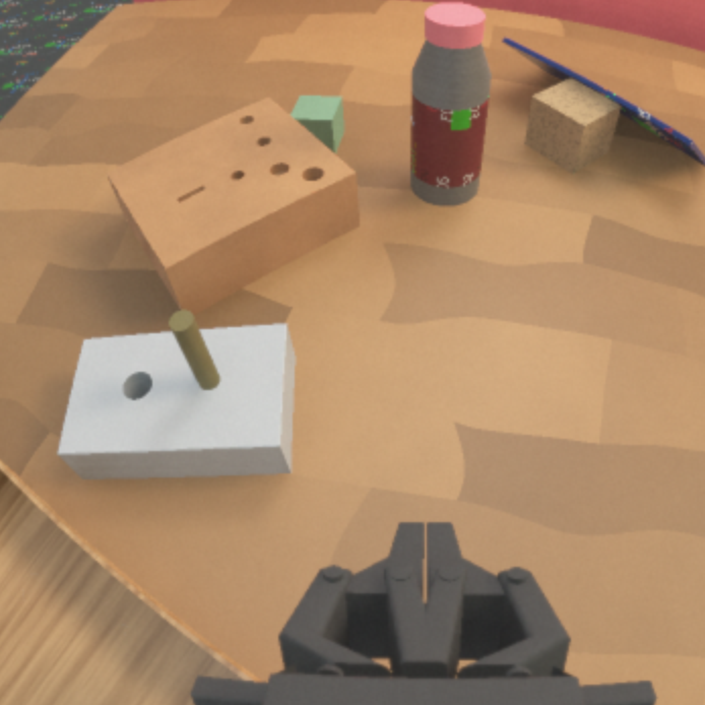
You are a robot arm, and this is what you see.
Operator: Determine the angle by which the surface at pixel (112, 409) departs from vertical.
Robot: About 90 deg.
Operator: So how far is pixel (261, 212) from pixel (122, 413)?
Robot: About 121 mm.
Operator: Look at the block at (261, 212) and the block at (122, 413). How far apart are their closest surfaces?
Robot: About 29 mm.
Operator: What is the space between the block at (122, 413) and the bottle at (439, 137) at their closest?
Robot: About 131 mm.
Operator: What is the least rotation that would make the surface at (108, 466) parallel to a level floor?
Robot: About 90 deg.
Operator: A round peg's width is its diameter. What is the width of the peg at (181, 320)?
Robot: About 10 mm.
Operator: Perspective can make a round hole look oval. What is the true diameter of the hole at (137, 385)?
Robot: About 15 mm.
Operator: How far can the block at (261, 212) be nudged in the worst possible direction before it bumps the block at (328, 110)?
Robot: About 5 mm.
